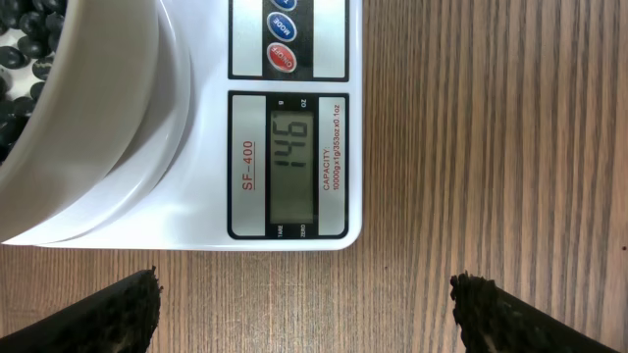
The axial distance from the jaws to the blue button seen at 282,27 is 0.092 meters.
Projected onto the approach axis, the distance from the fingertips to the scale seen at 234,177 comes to 0.060 meters.
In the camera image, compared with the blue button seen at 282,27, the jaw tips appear lower.
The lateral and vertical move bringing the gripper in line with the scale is 0.036 meters to the left and 0.008 meters up.
